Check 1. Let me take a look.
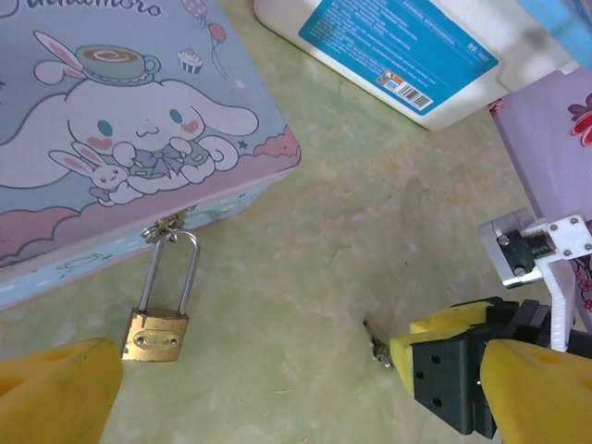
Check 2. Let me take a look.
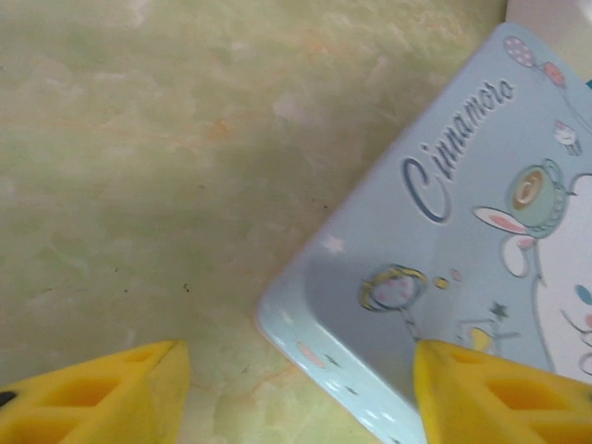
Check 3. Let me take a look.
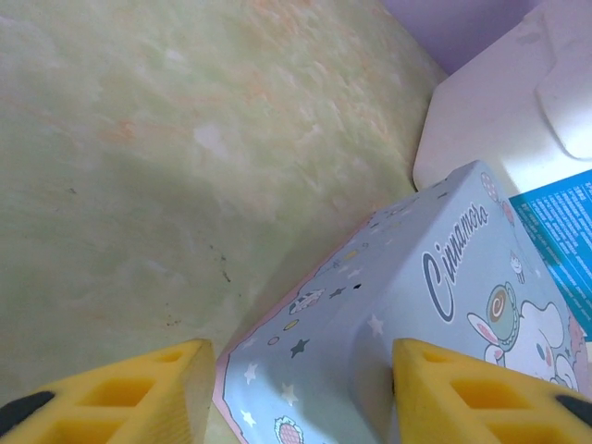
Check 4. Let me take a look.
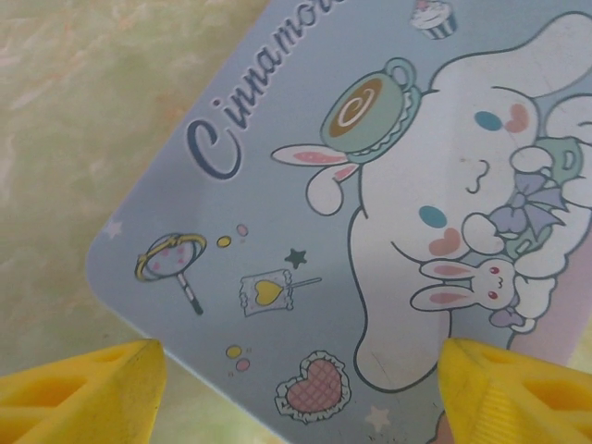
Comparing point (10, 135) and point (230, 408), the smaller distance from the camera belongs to point (230, 408).
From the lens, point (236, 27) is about 8.5 inches away.
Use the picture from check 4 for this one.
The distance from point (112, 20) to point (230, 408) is 9.3 inches.
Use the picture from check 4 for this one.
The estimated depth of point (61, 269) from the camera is 7.5 inches.
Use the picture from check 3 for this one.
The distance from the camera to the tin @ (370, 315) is 3.7 inches.
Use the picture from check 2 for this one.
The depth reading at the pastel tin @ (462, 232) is 4.6 inches.
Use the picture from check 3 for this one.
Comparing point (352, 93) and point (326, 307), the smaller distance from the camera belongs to point (326, 307).
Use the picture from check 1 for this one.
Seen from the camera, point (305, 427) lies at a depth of 9.3 inches.
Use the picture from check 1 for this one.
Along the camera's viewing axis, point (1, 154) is 5.2 inches out.
